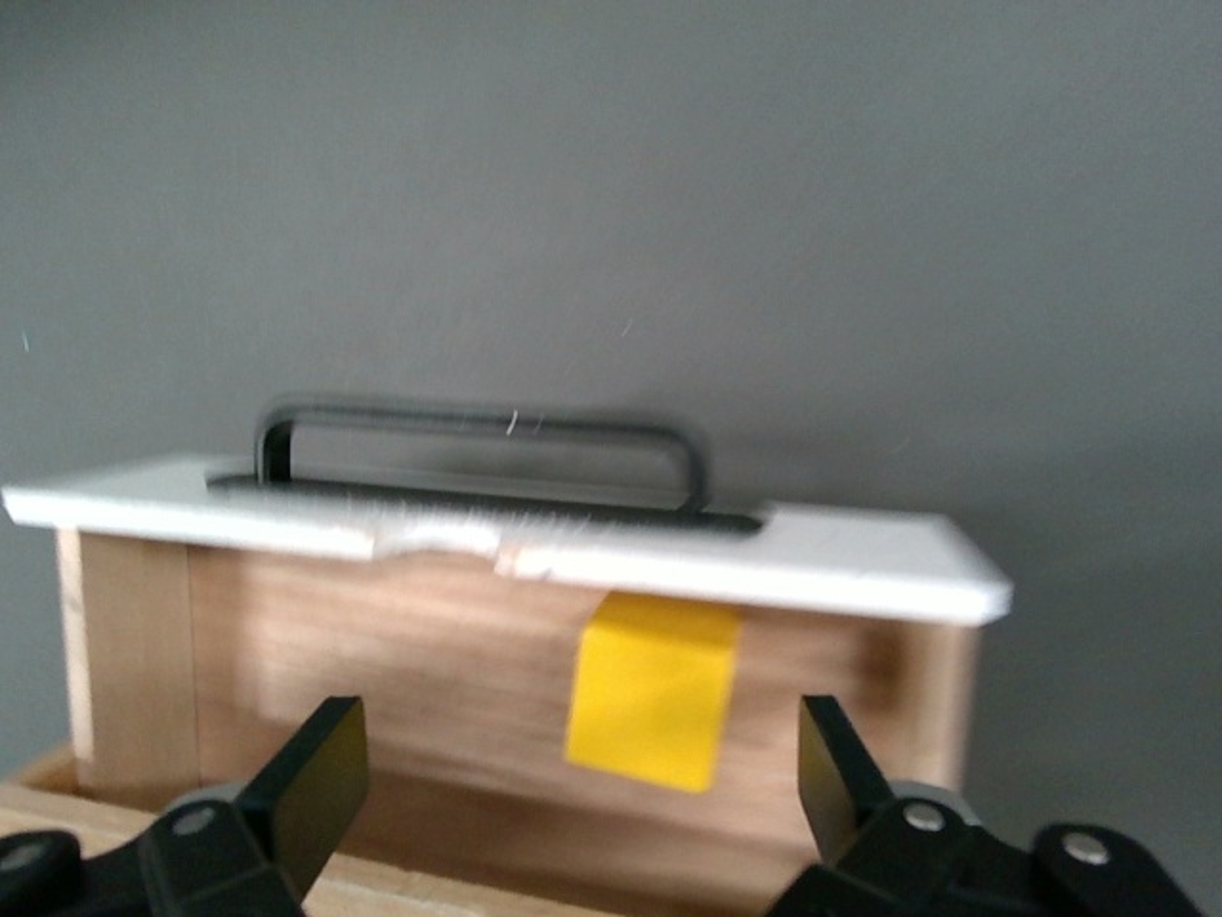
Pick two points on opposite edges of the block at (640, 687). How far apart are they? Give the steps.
Physical size ~ 5.1 cm
Opposite edges: (573, 676), (729, 703)
Apparent size = sqrt((729 - 573)**2 + (703 - 676)**2) = 158 px
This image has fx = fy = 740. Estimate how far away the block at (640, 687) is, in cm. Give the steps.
Depth = focal length * physical size / apparent size = 740 * 5.1 / 158 = 23.9 cm
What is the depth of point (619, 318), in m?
0.384
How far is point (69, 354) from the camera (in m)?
0.446
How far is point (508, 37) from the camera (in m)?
0.370
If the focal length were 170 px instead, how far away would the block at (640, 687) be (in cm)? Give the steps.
Depth = focal length * physical size / apparent size = 170 * 5.1 / 158 = 5.5 cm
